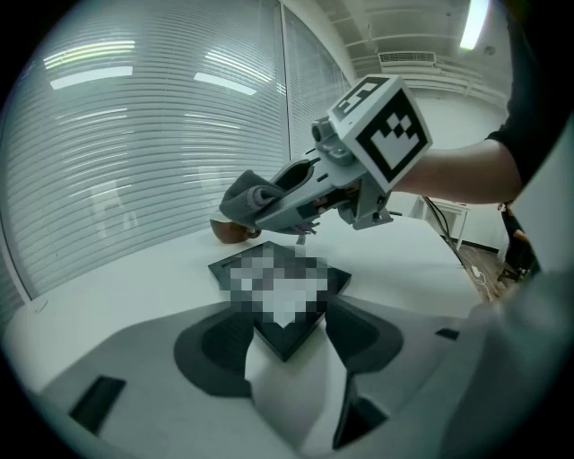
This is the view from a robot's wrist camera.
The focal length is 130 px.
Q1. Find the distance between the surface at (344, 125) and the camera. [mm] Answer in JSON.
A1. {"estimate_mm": 72}

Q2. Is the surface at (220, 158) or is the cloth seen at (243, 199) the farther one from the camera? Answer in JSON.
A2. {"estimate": "surface at (220, 158)"}

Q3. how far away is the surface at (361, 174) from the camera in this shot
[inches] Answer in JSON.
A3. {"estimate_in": 3.4}

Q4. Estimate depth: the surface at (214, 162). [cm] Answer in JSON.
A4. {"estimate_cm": 38.7}

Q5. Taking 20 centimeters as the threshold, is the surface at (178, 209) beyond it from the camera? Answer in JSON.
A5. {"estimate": true}

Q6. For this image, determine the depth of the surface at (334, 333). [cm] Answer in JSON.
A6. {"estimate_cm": 7.4}

